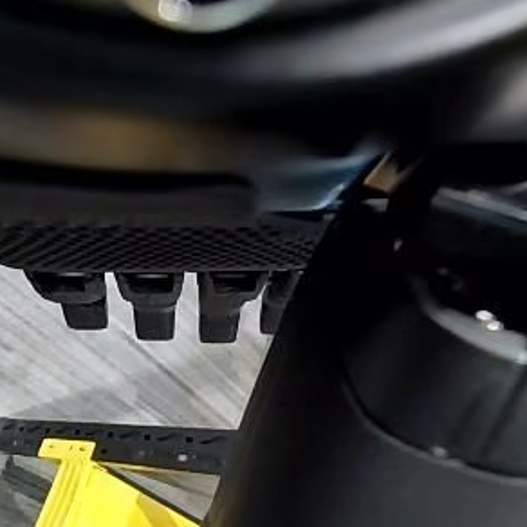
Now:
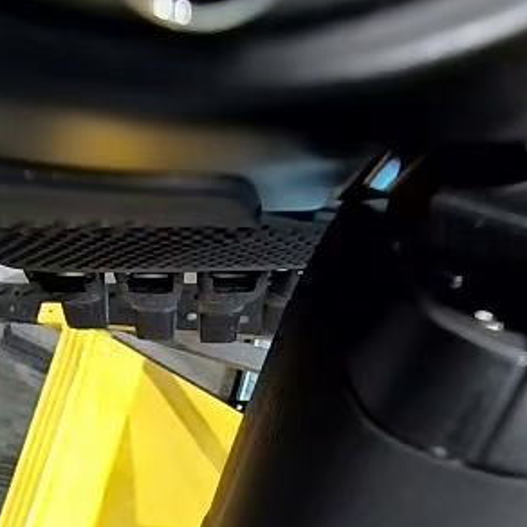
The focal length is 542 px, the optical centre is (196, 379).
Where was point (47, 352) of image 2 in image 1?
[46, 482]
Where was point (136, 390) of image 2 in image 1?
[129, 523]
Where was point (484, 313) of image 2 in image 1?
on the gripper
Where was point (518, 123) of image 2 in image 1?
on the gripper
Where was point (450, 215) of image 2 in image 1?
on the gripper
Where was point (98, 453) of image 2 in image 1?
out of view
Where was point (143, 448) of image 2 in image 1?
out of view
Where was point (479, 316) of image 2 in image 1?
on the gripper
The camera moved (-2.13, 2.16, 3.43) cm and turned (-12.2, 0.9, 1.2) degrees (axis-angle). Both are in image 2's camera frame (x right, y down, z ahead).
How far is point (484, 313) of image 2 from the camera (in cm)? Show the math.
Match in image 1: it moves with the camera, so can't triangulate
Depth ≈ 6.2 cm
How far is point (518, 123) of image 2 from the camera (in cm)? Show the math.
Match in image 1: it moves with the camera, so can't triangulate
Depth ≈ 5.1 cm
